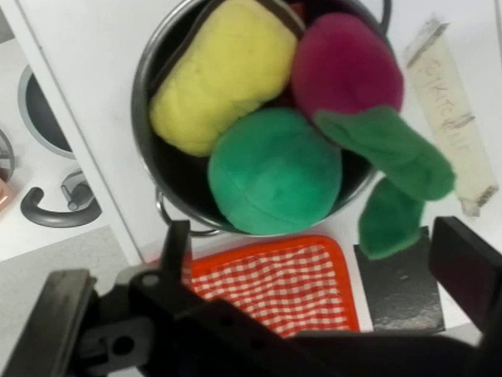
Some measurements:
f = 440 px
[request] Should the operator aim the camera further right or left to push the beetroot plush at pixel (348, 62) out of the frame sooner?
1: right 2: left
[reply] 2
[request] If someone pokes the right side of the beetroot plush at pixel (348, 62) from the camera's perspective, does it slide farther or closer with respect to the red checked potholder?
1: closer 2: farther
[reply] 1
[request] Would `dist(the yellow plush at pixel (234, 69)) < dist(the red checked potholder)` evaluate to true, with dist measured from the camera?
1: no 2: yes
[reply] 2
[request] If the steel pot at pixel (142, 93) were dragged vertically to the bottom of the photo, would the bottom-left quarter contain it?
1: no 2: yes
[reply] 2
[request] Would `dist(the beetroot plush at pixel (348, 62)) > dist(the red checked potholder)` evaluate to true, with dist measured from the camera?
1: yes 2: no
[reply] 2
